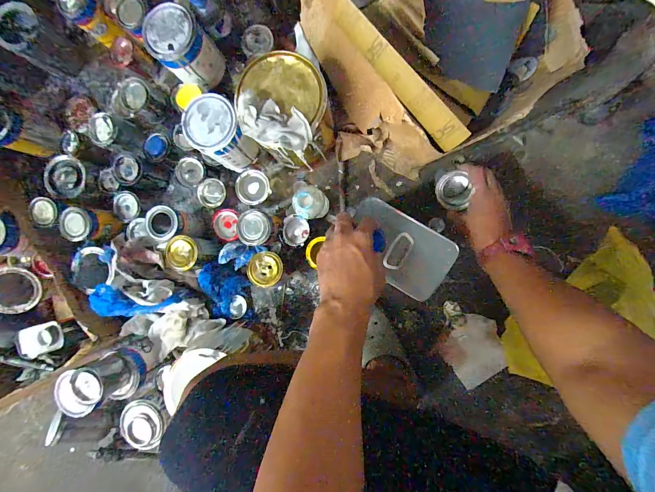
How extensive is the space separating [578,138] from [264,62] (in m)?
0.645

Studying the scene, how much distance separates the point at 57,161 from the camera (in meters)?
0.699

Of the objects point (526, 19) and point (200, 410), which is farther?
point (526, 19)

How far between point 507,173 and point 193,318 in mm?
797

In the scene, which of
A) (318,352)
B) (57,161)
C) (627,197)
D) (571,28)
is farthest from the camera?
(57,161)

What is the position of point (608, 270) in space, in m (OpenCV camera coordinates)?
(0.487, 0.043, 0.530)

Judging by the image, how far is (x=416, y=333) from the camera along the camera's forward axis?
2.269 feet

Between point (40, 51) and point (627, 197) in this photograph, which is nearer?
point (627, 197)

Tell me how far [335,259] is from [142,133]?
24.14 inches

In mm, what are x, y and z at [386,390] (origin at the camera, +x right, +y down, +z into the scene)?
(123, 304, 643)

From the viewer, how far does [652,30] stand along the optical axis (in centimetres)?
48.2

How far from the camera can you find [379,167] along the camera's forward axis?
712mm

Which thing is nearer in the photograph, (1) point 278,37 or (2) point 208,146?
(2) point 208,146

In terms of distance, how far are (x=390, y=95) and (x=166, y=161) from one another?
0.518 m

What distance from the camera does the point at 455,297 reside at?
69.4cm

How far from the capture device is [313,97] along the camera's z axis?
0.522 meters

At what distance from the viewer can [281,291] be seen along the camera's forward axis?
755 millimetres

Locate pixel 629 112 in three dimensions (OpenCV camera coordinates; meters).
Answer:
(0.555, -0.246, 0.561)

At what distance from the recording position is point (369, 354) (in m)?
0.653

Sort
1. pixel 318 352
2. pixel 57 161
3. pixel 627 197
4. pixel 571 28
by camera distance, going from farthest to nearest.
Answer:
pixel 57 161
pixel 627 197
pixel 571 28
pixel 318 352

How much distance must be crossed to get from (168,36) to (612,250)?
0.880 m

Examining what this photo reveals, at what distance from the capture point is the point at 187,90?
60.0 centimetres

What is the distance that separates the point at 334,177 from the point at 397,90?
0.850ft
